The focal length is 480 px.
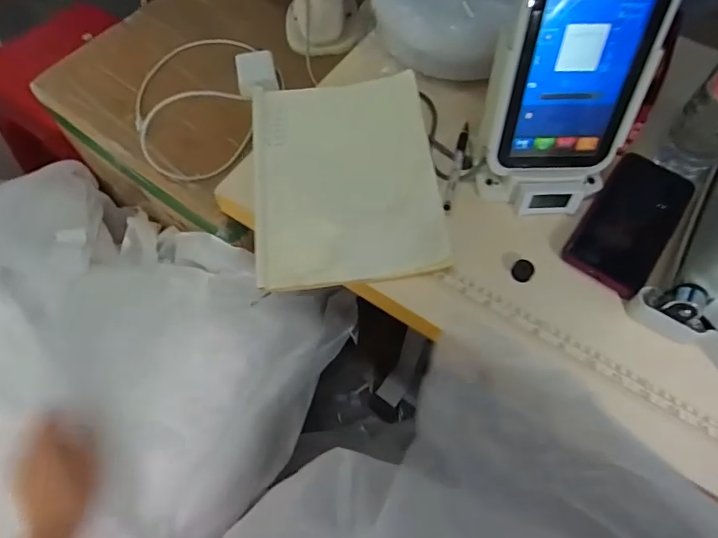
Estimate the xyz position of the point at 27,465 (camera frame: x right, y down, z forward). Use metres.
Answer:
(-0.308, 0.183, 0.443)

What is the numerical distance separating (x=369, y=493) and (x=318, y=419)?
0.651m

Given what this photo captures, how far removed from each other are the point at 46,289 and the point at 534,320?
613mm

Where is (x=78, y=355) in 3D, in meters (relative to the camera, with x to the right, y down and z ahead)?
(-0.344, 0.106, 0.585)

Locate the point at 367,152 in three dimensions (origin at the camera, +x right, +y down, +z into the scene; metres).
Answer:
(0.009, -0.130, 0.532)

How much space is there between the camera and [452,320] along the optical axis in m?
0.451

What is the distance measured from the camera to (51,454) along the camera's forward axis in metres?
0.455

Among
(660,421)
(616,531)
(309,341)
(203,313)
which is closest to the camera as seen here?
(616,531)

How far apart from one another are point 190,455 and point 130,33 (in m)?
0.634

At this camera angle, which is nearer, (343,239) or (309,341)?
(343,239)

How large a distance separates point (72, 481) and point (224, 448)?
18.5 centimetres

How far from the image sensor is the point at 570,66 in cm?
41.6

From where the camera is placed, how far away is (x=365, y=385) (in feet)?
3.736

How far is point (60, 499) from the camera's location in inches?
17.59

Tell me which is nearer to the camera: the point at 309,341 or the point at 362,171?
the point at 362,171

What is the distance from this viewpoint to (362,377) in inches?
45.49

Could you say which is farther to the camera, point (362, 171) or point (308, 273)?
point (362, 171)

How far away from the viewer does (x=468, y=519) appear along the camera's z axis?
0.401m

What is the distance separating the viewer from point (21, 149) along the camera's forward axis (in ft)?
3.317

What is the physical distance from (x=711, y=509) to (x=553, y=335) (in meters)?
0.179

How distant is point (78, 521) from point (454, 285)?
422 millimetres

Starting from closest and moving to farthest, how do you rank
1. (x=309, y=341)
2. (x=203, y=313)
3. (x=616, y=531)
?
(x=616, y=531)
(x=203, y=313)
(x=309, y=341)

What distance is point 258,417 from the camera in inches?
25.58
